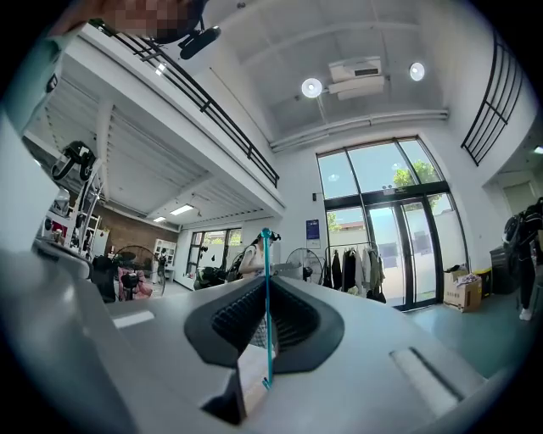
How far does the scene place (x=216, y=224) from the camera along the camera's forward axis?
4371 mm

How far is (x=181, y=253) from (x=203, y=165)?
5.179 m

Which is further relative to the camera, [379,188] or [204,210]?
[204,210]

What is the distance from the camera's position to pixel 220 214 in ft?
13.318

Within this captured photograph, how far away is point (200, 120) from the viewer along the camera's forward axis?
51.75 inches

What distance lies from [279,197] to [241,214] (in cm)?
149.9

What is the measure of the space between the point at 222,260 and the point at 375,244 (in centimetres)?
435.2

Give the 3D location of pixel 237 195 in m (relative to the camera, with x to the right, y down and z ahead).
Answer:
(-0.770, -0.419, 2.857)

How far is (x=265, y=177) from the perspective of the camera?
99.93 inches

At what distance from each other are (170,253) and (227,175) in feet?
17.950

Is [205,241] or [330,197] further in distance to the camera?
[205,241]

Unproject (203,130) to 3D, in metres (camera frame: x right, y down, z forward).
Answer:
(-0.907, -1.100, 1.400)

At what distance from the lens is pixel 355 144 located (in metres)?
3.156

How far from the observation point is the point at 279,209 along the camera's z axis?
3094mm

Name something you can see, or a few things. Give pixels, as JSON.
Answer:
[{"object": "stick", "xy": [269, 331]}]

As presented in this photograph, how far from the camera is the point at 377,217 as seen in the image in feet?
7.929

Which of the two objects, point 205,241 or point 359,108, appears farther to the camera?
point 205,241

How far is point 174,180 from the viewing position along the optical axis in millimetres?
2325
